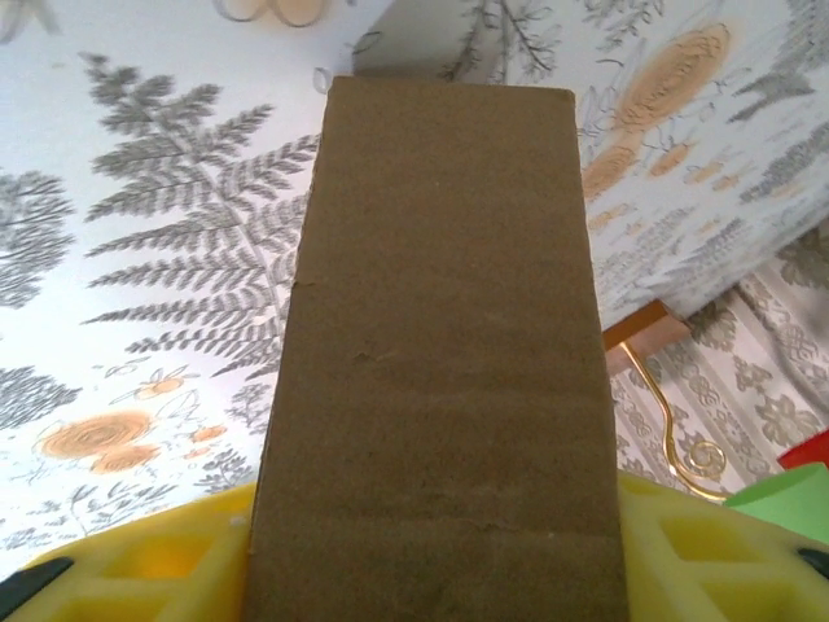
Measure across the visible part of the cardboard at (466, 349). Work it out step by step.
True size ≈ 5.0 cm
Edges: (284, 349), (602, 349)
Size in pixels = 602 − 284 = 318 px
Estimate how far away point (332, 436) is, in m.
0.073
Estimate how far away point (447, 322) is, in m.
0.080
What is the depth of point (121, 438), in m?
0.218
